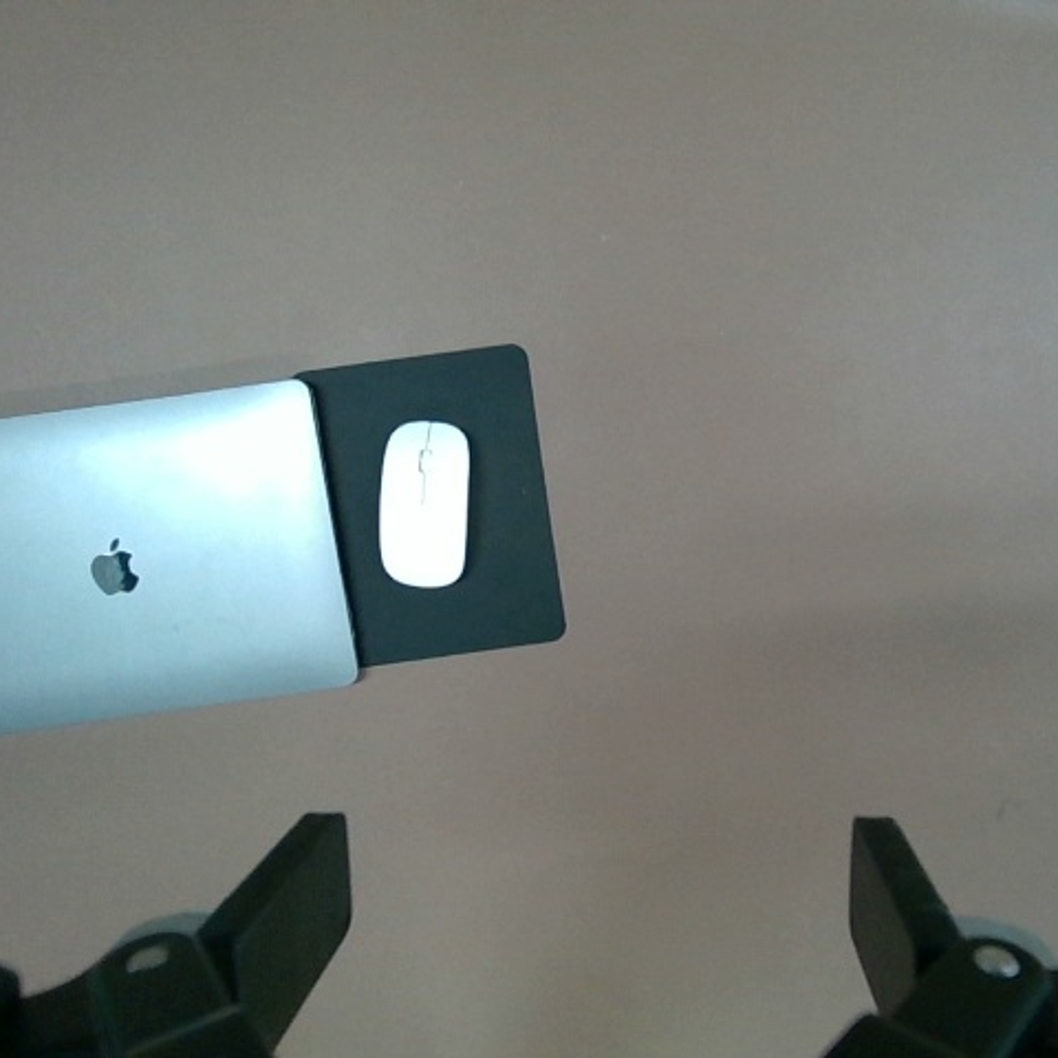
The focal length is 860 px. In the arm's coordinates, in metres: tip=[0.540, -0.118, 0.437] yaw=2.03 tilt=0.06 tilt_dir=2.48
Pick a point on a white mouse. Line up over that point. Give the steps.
White mouse: pixel (428, 452)
Where the gripper would land: (605, 588)
Offset right in the image ~ -0.117 m
Offset up in the image ~ 0.097 m
Image right, in the arm's axes = (cos(yaw), sin(yaw)) = (cos(2.03), sin(2.03)) = (-0.443, 0.896)
Image up, in the arm's axes = (-sin(yaw), cos(yaw)) = (-0.896, -0.443)
Move = offset right * image right + offset up * image up = -0.117 * (-0.443, 0.896) + 0.097 * (-0.896, -0.443) = (-0.035, -0.148) m
New position = tip + move = (0.540, -0.118) + (-0.035, -0.148) = (0.505, -0.266) m
Distance to move = sqrt((-0.035)**2 + (-0.148)**2) = 0.152 m
Lined up already (within 0.02 m)? 0.152 >= 0.02, so no
